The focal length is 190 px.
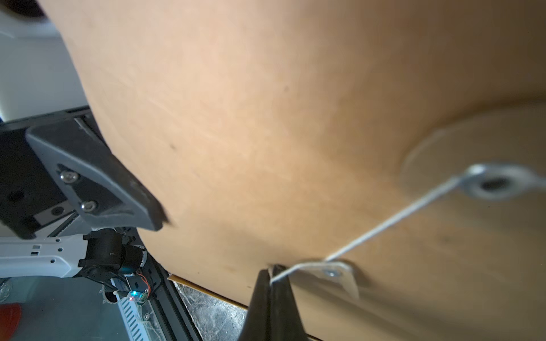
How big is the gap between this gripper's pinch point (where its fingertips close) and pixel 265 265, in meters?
0.007

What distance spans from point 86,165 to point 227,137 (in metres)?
0.094

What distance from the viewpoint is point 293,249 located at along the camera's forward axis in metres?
0.077

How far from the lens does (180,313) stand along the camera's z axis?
1.427ft

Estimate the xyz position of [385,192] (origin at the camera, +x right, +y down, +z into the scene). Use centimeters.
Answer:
(2.7, 0.5, 4.6)

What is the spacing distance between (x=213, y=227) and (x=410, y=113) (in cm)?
8.4

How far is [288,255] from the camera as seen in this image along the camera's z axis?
8.1 cm

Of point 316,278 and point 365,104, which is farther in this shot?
point 316,278

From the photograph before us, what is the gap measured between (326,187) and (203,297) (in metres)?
0.503

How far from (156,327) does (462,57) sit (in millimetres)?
603

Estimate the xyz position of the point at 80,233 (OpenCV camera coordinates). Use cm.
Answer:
(-39.4, 12.2, 39.2)

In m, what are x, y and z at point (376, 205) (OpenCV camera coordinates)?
(0.027, 0.009, 0.049)

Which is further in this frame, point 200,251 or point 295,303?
point 200,251

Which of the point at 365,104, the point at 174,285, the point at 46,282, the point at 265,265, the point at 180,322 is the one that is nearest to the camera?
the point at 365,104

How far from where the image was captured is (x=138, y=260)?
478 millimetres

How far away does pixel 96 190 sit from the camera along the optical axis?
0.118 m

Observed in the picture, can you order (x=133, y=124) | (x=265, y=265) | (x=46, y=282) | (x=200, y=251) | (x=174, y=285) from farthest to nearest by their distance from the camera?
(x=46, y=282) > (x=174, y=285) > (x=200, y=251) > (x=265, y=265) > (x=133, y=124)

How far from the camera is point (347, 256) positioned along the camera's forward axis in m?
0.068

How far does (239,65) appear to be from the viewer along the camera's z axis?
3.8 cm

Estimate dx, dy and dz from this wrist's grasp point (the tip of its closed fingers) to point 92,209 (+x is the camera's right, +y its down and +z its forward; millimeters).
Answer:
(-114, -27, 25)

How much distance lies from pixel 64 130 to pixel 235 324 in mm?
440

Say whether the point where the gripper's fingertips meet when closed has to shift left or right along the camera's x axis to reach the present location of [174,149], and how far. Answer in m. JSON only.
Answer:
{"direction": "left", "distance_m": 0.032}

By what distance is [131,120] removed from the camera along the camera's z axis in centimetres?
6.3

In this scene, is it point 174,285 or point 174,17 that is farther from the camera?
point 174,285

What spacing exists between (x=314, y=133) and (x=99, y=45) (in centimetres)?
6.0

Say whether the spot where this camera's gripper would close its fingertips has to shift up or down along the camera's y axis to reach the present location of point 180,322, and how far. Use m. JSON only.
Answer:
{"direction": "down", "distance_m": 0.267}

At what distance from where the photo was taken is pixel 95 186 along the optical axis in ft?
0.384
